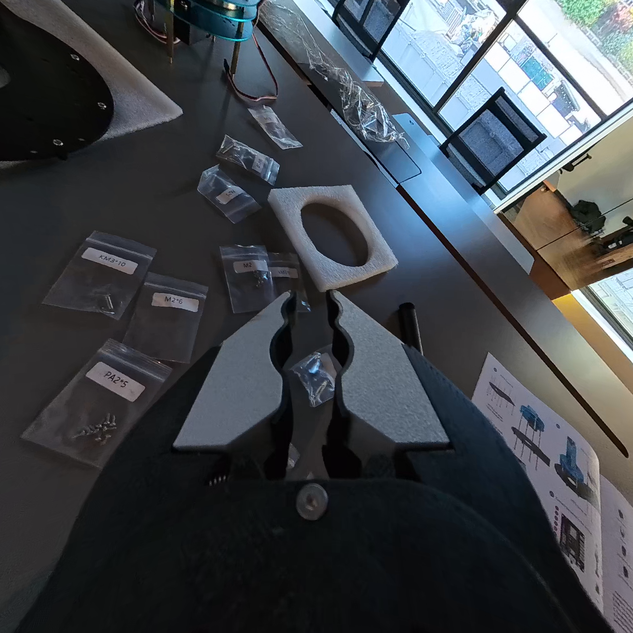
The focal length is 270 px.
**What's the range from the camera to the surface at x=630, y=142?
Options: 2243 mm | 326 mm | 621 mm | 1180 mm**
2243 mm

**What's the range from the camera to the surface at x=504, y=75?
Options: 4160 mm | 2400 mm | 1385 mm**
2400 mm

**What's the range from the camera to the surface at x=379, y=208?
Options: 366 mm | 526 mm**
366 mm

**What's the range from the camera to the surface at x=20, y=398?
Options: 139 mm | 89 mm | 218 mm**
139 mm

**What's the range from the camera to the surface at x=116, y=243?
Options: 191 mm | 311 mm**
191 mm

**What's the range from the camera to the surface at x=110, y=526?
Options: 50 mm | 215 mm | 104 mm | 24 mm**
50 mm

